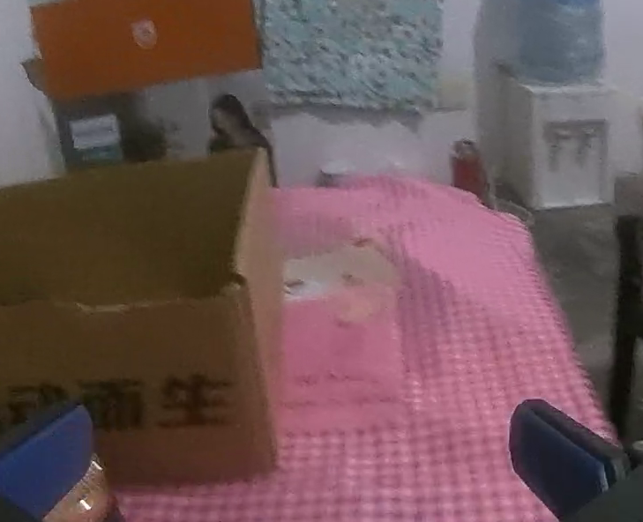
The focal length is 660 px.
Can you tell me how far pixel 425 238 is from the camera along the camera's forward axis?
524 millimetres

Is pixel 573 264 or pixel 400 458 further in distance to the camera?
pixel 573 264

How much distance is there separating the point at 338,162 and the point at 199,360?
172.3 centimetres

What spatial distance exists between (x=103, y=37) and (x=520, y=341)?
3.461ft

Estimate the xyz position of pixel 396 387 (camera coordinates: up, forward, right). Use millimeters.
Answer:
(-72, 369, 43)

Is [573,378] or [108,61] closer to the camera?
[573,378]

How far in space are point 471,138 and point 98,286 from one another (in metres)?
1.612

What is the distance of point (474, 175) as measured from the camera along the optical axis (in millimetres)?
1834

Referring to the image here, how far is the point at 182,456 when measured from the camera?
303mm

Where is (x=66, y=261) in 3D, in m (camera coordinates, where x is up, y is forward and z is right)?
(-0.001, 0.482, -0.196)

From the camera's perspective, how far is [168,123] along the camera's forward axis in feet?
4.155

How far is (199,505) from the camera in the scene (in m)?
0.296

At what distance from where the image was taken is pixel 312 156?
6.428 feet

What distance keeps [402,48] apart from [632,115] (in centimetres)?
75.4

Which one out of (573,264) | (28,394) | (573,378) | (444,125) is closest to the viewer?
(28,394)

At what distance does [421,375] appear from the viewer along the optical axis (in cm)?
37.6

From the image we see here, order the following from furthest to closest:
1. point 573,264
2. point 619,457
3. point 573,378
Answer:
point 573,264
point 573,378
point 619,457

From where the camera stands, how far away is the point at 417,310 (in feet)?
1.430

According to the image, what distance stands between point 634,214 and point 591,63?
3.353 ft

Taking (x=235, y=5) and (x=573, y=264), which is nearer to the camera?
(x=235, y=5)

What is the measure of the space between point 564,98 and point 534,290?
1.379 metres

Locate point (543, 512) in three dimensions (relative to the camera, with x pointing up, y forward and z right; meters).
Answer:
(-0.112, 0.266, 0.099)

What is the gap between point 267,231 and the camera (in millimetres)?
407
